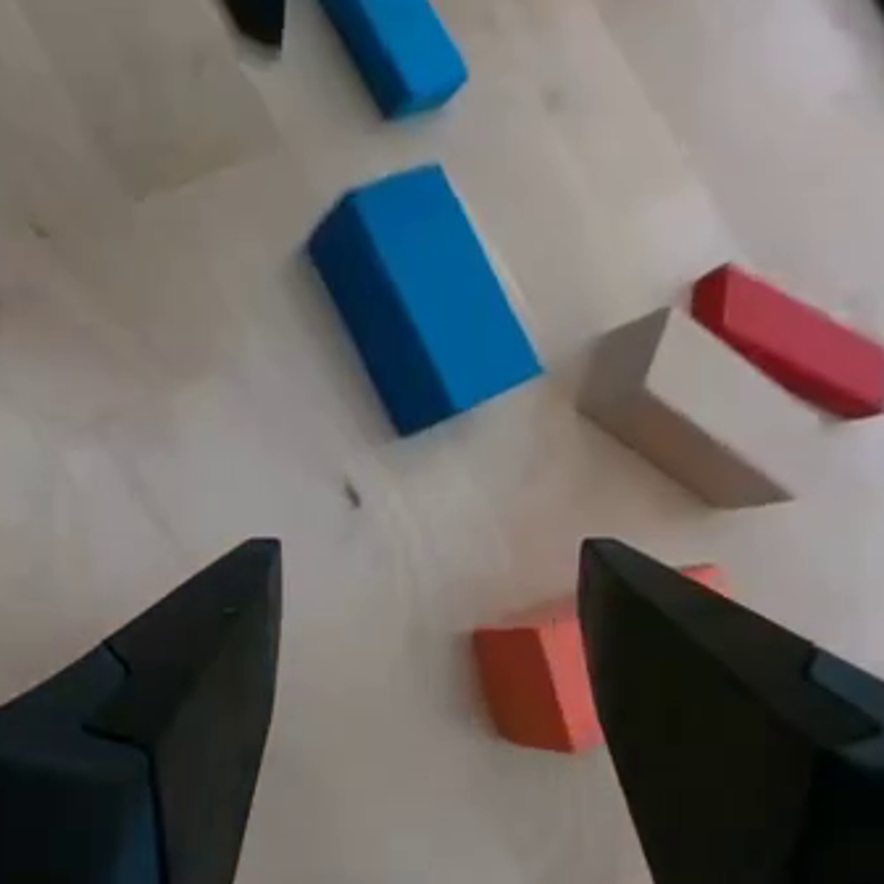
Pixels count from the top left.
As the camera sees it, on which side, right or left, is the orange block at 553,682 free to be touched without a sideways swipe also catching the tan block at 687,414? Left
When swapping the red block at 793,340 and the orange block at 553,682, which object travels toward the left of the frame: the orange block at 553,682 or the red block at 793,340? The red block
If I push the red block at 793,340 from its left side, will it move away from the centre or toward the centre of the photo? Away from the centre
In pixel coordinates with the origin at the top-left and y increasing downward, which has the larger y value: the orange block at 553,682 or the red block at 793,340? The orange block
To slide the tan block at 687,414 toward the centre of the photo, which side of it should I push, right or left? Right
